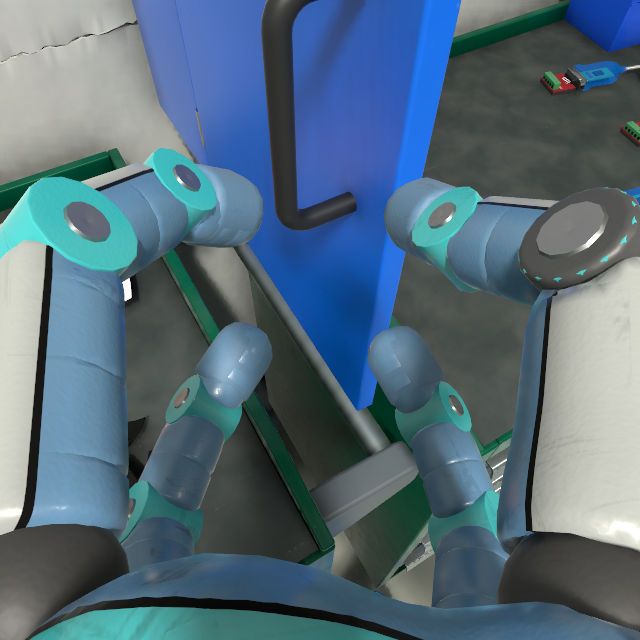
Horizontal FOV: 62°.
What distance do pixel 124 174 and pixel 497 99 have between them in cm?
67.6

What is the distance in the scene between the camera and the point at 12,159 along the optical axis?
1.815 ft

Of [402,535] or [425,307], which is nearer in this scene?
[425,307]

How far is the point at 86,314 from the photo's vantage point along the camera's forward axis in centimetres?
5.9

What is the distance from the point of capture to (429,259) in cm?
9.9

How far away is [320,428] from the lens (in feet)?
2.808

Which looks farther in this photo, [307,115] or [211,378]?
[307,115]

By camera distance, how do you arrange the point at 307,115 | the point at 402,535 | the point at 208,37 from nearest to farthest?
the point at 307,115 → the point at 208,37 → the point at 402,535

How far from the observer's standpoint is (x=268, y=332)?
35.46 inches

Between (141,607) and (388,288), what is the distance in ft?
0.803

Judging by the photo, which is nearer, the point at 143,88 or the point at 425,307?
the point at 425,307

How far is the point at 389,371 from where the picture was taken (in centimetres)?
13.0

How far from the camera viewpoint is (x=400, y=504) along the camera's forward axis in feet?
2.080

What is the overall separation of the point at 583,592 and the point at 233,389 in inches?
3.81

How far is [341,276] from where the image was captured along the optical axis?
30.3cm

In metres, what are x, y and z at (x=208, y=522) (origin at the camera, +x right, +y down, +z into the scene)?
(-0.079, 0.143, 0.375)

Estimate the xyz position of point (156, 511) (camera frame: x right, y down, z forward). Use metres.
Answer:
(-0.034, 0.040, 0.110)

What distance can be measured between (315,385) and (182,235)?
681 millimetres

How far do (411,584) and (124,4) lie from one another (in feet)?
3.766

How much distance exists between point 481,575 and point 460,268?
57 millimetres

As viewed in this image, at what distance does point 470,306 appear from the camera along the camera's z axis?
0.482 metres

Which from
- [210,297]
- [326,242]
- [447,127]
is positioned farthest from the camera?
[210,297]

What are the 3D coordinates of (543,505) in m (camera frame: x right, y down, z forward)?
(0.020, 0.016, 0.047)
